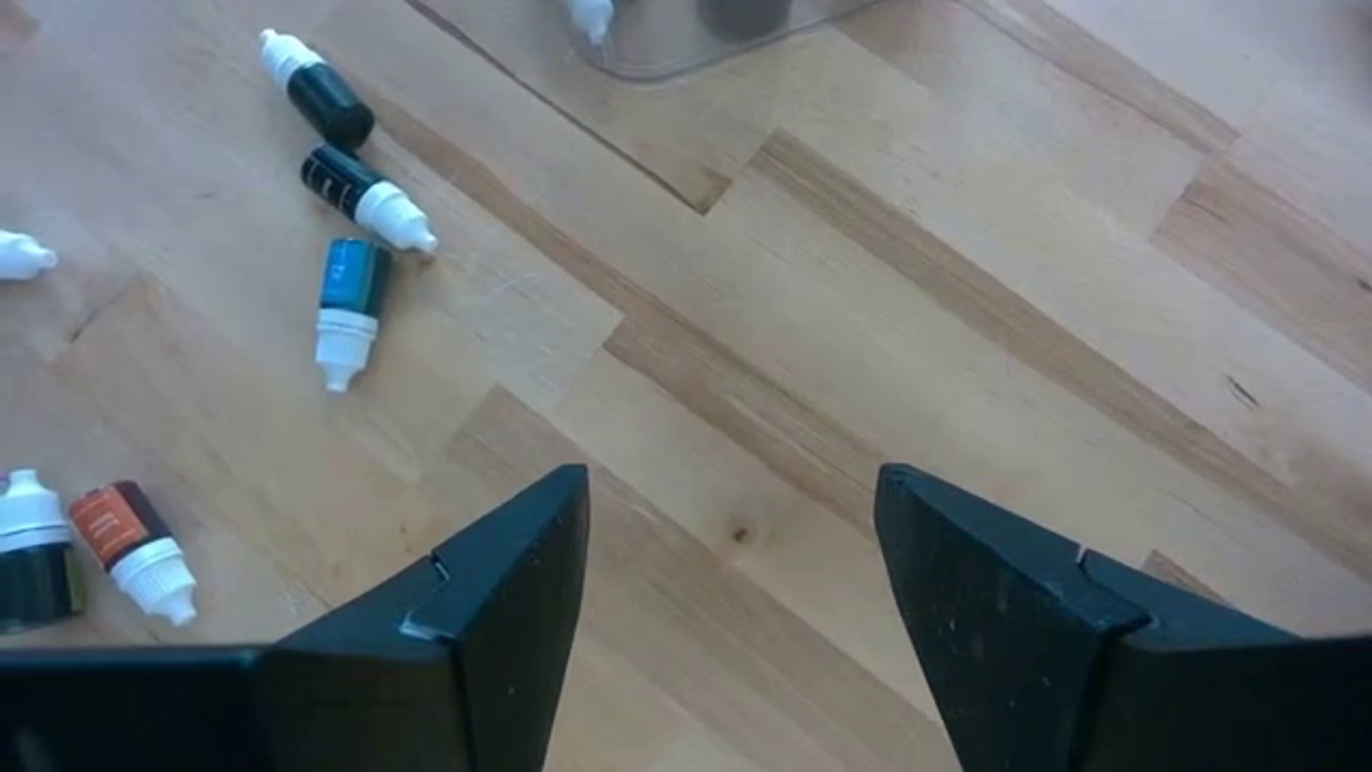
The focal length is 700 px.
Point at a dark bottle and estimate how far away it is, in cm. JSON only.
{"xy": [326, 99], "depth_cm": 22.9}
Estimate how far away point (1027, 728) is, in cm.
6.9
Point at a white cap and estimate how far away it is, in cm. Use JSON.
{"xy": [346, 329], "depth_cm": 21.8}
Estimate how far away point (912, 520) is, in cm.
9.2
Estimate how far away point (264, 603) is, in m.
0.22
